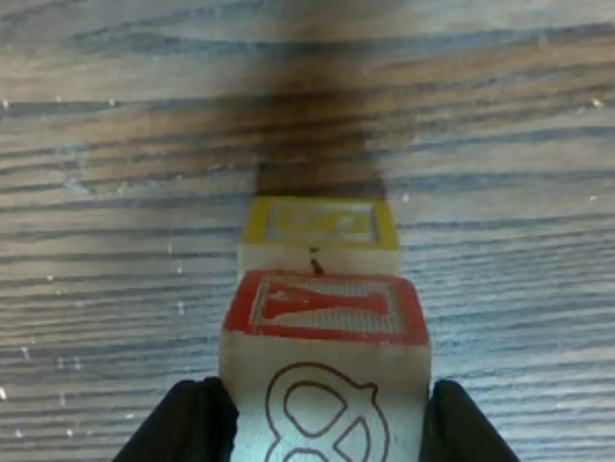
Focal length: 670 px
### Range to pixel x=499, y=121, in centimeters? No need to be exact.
14

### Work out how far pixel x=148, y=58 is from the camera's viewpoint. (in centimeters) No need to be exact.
14

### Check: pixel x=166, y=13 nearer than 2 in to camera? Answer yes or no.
No.

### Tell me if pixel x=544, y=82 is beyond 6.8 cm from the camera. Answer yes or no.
Yes.

